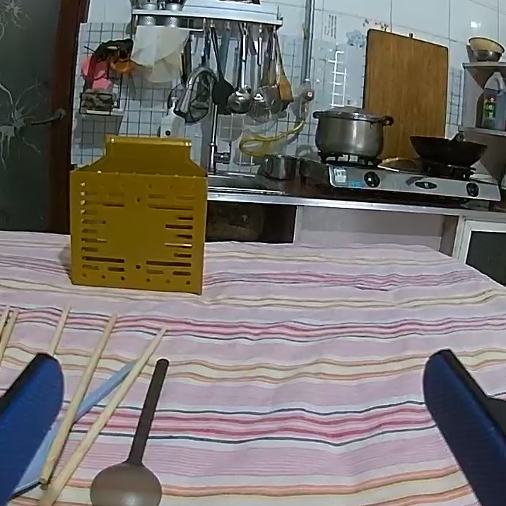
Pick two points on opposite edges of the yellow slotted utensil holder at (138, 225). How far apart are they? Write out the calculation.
Real size ≈ 15.2 cm
Opposite edges: (69, 209), (205, 217)
Apparent size = √((205 - 69)² + (217 - 209)²) = 136 px
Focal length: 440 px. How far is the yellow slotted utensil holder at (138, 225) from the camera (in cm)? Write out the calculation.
Distance from the camera = focal length × real size / apparent size = 440 × 15.2 / 136 = 49.2 cm
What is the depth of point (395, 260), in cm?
62.1
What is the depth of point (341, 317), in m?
0.43
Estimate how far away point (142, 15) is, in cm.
153.2
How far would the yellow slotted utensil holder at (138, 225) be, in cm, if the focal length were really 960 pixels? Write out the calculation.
Distance from the camera = focal length × real size / apparent size = 960 × 15.2 / 136 = 107.3 cm
